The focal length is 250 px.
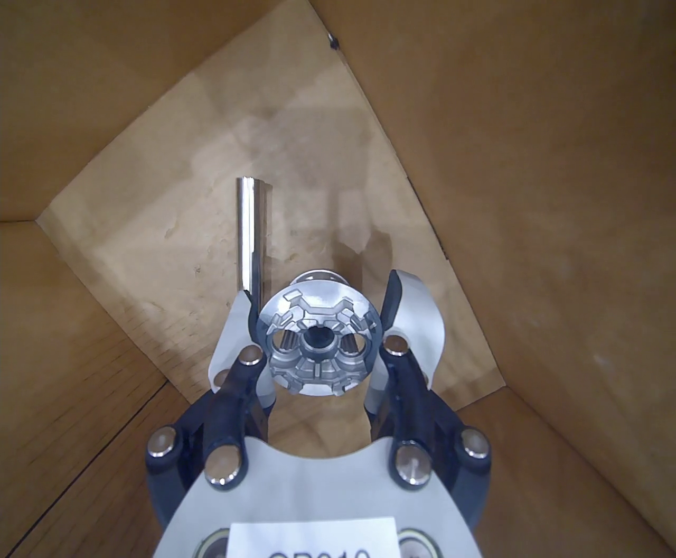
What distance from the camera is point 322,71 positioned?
0.138m

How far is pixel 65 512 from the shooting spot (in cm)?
10.4

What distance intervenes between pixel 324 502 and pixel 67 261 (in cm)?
22.0

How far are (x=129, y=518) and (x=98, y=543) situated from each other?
0.062ft

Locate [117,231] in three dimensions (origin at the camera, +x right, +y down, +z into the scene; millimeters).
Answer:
(-140, -35, 163)

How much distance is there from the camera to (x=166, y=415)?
180 mm

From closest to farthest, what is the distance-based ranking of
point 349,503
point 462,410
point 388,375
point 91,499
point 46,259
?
point 349,503
point 388,375
point 91,499
point 46,259
point 462,410

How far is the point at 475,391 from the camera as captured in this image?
20.7 cm

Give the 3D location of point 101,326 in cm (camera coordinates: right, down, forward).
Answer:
(-15.6, 2.9, 16.9)

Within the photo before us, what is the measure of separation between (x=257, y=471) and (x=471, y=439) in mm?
58

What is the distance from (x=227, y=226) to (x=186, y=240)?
0.094 feet

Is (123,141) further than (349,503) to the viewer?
Yes

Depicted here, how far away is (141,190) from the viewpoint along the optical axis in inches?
6.17

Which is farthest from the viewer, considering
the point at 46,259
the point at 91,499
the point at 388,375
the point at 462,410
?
the point at 462,410

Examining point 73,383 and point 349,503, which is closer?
point 349,503

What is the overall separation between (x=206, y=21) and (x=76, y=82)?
65 mm

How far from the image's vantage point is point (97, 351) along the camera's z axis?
6.27 inches

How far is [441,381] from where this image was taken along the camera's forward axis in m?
0.204

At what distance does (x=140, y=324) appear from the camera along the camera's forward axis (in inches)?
7.14

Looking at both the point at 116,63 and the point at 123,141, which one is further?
the point at 123,141

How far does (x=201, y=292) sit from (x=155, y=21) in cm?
14.4

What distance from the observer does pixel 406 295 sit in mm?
102

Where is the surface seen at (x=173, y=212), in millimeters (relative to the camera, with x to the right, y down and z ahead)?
(-101, -46, 161)
